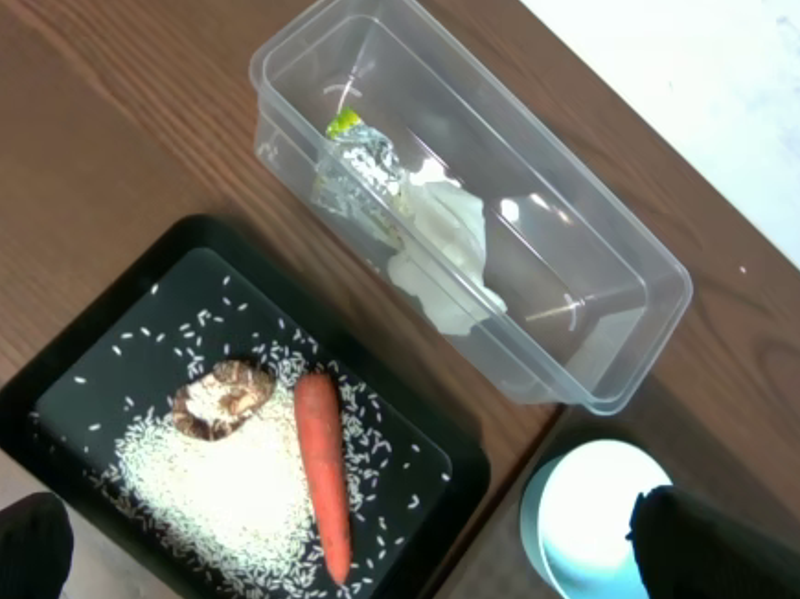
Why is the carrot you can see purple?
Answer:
It isn't purple; it's orange-red.
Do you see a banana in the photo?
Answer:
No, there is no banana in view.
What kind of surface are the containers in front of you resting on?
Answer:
A brown wood-grain surface.
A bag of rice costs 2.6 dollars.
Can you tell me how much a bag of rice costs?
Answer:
2.6 dollars.
How far am I from the black tray seen at (57, 410), measured at the fingertips? [cm] A rough figure will do. Digits only.
Answer:
33
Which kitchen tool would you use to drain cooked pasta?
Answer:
A colander.
